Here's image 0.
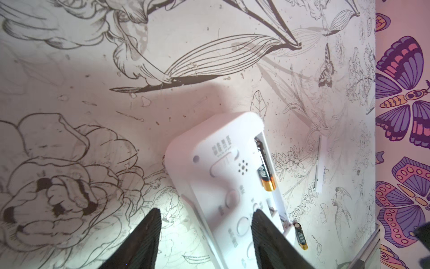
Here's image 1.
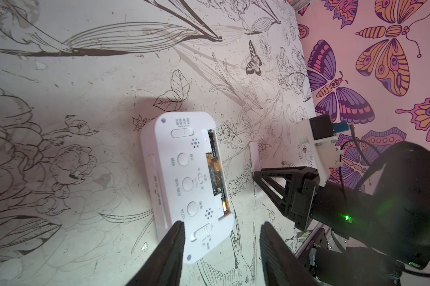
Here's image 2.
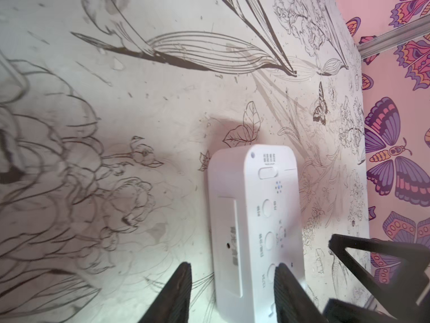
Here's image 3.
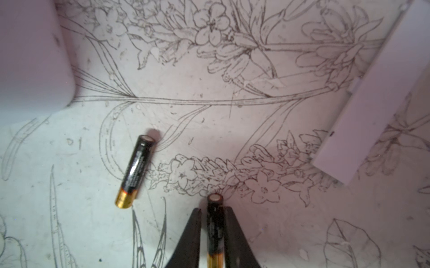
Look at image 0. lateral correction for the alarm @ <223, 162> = Right: 0.01 m.
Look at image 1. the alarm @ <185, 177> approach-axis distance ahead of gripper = 0.06 m.
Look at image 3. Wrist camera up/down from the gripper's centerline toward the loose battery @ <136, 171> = Up.
